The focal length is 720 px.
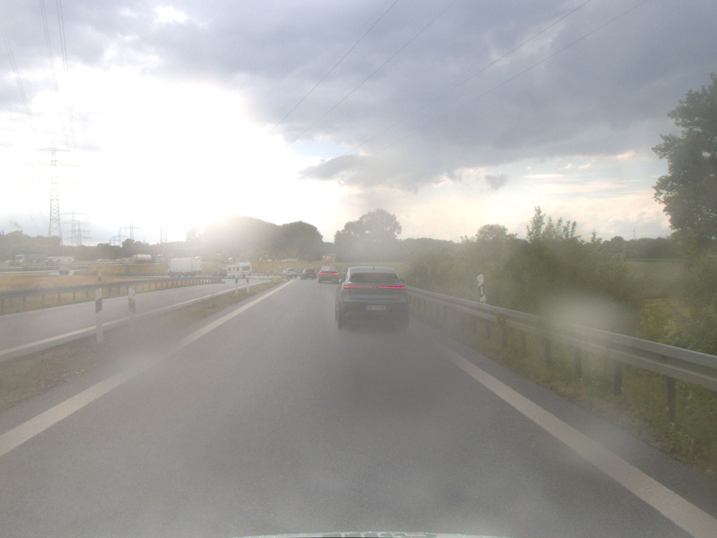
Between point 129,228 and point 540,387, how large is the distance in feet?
31.0

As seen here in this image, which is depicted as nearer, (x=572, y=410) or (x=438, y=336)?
(x=572, y=410)

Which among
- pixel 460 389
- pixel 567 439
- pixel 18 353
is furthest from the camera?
pixel 18 353

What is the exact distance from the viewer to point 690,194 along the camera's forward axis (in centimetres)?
7597

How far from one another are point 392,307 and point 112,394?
915cm

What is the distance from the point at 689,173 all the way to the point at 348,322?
72804 millimetres

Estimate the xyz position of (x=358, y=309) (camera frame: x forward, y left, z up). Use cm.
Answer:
(1687, 0, -89)

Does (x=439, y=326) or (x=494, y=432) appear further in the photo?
(x=439, y=326)

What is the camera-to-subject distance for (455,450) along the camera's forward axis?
6.25 metres

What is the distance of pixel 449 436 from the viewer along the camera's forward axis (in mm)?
6699

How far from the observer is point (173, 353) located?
12.5 metres

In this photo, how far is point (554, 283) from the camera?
60.5 feet

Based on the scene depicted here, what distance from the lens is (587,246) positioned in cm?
1776

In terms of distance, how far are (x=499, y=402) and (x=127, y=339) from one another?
914cm

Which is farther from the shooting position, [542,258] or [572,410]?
[542,258]

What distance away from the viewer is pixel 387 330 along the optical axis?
16.9m

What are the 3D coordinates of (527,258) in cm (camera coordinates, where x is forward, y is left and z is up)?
(2076, -482, 29)

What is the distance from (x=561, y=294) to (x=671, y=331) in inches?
196

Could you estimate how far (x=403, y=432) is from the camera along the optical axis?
22.1 feet

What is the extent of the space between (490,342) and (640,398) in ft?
20.8

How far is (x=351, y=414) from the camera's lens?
761 centimetres

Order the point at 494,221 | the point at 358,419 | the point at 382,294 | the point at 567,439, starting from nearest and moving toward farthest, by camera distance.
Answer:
the point at 567,439
the point at 358,419
the point at 494,221
the point at 382,294

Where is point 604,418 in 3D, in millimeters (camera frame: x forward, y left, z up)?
(7568, -2545, -1472)
